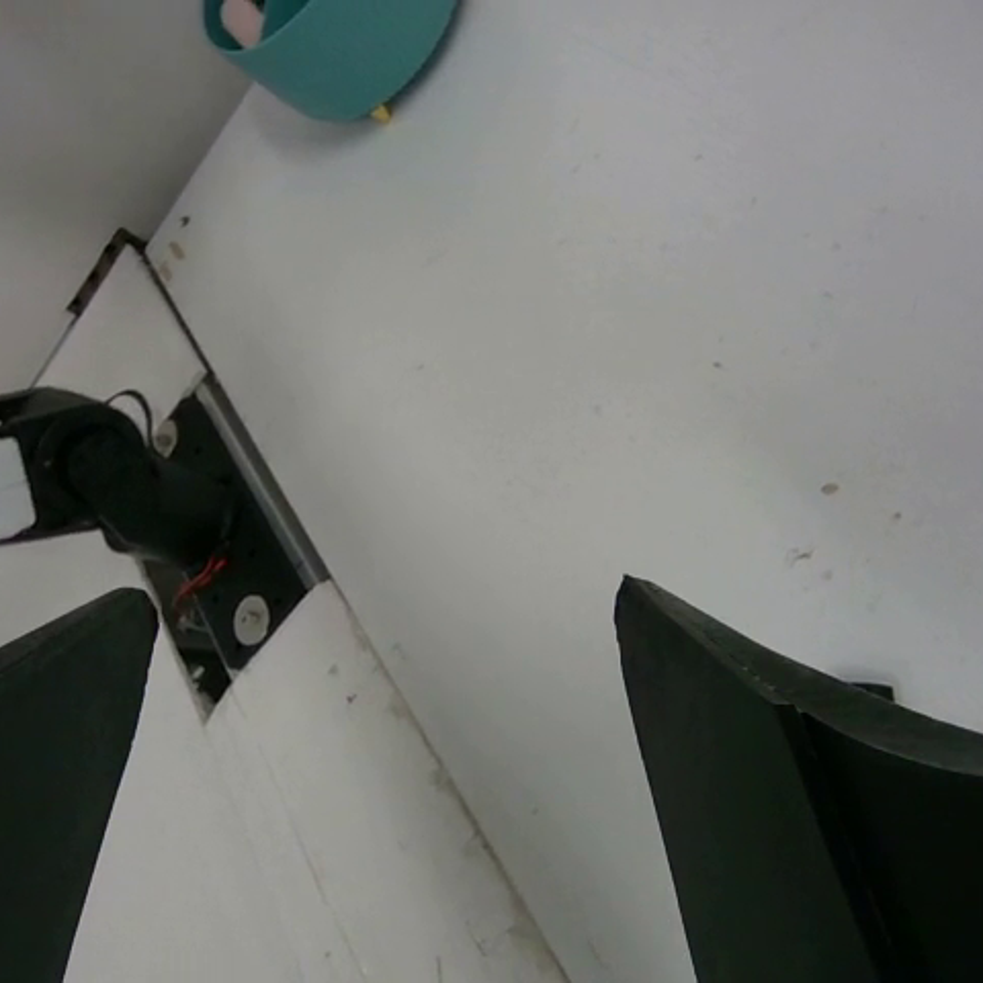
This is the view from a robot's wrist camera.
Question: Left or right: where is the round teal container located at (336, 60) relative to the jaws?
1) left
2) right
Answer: 1) left

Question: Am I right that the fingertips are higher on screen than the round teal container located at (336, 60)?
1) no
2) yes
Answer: 1) no

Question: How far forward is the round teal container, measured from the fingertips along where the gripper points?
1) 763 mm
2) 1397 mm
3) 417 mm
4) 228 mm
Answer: 3) 417 mm

